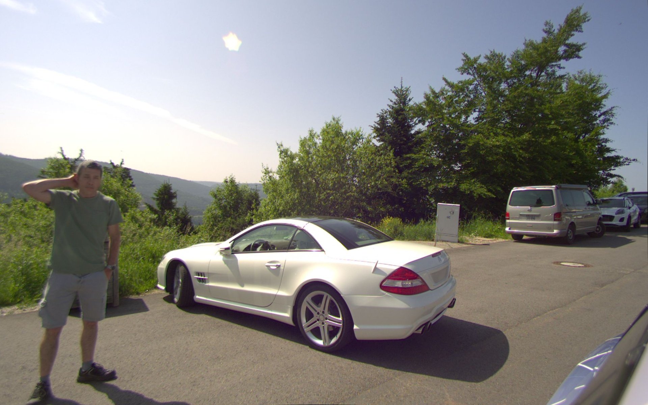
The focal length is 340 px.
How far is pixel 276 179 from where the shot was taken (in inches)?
780

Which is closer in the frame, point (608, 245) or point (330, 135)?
point (608, 245)

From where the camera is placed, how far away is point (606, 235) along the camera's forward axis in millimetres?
13146

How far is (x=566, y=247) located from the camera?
10.5 m

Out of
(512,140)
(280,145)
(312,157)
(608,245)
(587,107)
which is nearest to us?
(608,245)

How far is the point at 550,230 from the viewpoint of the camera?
1103cm

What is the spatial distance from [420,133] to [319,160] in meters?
6.67

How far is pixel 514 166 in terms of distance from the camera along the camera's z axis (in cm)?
1521

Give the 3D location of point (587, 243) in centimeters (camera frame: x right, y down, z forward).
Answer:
(900, 144, 1128)

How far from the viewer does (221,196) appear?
29132 millimetres

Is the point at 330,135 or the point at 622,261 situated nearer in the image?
the point at 622,261

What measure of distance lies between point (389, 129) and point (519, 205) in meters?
8.68

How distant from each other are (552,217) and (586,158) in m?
12.7

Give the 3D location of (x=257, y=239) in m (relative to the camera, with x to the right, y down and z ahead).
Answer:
(-0.88, 0.57, 4.78)

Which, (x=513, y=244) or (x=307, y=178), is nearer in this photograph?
(x=513, y=244)

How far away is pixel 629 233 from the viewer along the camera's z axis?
45.0ft

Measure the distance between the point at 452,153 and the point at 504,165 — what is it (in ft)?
10.3

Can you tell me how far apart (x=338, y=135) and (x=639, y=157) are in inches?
817

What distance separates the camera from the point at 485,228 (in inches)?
547

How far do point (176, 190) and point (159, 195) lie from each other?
1.79 metres

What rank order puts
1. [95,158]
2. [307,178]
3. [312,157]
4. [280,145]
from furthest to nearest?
[307,178] → [312,157] → [280,145] → [95,158]

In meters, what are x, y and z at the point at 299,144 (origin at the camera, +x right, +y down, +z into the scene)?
(-0.98, -2.58, 16.60)

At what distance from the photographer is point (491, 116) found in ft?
57.9
